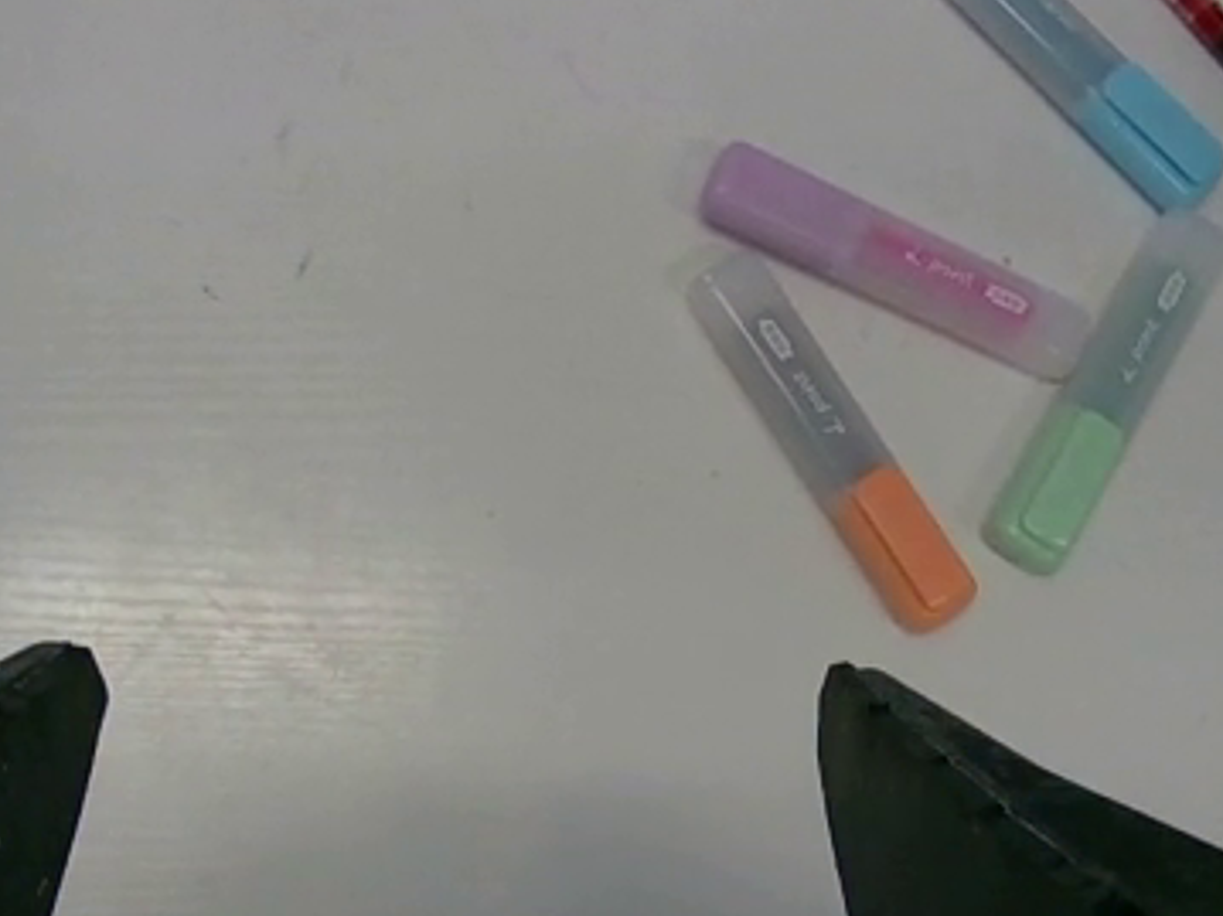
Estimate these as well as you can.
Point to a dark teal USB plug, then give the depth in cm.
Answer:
I don't see the dark teal USB plug anywhere in the frame.
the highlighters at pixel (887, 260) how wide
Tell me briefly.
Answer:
2.4 centimetres
